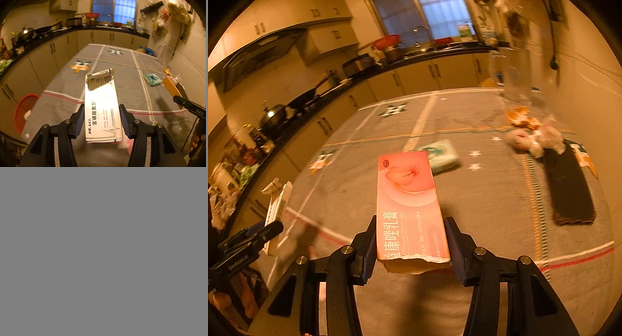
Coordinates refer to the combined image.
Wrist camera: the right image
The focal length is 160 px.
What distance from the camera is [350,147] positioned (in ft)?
1.27

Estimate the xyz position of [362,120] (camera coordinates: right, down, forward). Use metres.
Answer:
(-0.170, -0.202, 0.495)

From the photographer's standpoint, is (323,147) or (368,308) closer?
(368,308)

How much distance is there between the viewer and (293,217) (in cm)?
27.4

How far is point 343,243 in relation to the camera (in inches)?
7.95

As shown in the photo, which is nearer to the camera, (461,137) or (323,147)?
(461,137)

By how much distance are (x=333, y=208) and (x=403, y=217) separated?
7.94 inches

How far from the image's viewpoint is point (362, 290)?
0.15 metres

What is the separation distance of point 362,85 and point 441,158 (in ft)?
5.00

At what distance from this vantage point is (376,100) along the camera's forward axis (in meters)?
1.54

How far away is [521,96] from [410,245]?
1.374 ft

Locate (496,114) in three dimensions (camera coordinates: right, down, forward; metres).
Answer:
(0.185, -0.144, 0.298)

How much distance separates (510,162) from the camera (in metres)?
0.21

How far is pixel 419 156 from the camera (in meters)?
0.14

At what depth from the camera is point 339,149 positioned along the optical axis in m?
0.41

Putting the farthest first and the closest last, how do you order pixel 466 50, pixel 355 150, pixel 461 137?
pixel 466 50 → pixel 355 150 → pixel 461 137

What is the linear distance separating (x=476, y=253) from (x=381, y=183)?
0.293ft

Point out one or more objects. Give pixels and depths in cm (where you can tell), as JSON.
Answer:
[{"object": "pink ointment box", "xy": [408, 206], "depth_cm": 11.4}, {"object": "dark phone", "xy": [570, 191]}, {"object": "green tissue pack", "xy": [441, 155], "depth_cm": 23.5}]
